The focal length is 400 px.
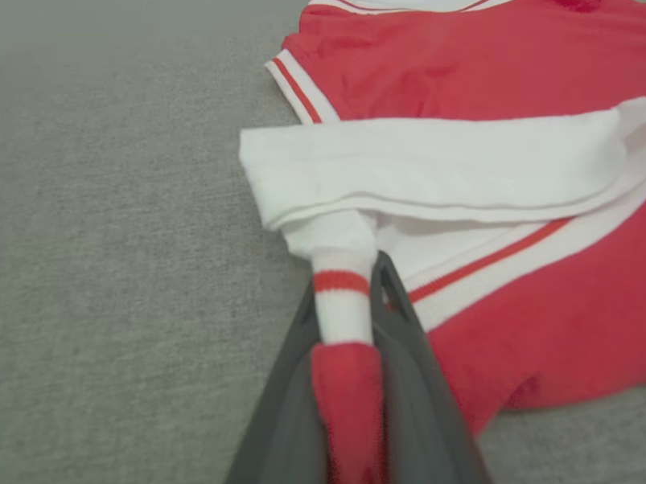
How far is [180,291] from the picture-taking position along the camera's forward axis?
12.3 centimetres

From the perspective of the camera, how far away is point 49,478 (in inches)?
3.79

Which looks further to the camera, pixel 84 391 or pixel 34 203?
pixel 34 203

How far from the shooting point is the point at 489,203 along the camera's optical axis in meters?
0.11

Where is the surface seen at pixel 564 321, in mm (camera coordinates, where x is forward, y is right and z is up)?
(96, 63, -21)

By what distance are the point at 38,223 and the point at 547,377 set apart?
0.17 m

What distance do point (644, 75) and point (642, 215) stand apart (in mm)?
104

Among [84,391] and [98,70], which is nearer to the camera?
[84,391]

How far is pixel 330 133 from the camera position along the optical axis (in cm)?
12.3

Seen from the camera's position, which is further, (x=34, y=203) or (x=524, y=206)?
(x=34, y=203)

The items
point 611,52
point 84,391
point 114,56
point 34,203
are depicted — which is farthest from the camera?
point 114,56

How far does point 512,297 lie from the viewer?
102 millimetres

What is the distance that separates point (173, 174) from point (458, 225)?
0.355ft

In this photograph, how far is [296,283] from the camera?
0.12 m

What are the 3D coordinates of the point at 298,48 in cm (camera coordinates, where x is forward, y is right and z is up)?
(20.0, -1.2, 9.8)

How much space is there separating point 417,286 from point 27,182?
0.519ft

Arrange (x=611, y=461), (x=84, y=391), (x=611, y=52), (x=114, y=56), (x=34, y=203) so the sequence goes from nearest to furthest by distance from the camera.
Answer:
(x=611, y=461) → (x=84, y=391) → (x=34, y=203) → (x=611, y=52) → (x=114, y=56)

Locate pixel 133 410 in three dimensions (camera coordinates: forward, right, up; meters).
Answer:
(0.104, -0.047, -0.042)

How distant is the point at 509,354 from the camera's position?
9.3cm

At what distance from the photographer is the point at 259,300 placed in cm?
11.7

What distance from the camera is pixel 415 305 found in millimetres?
103

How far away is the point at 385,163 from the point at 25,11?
62.8 cm
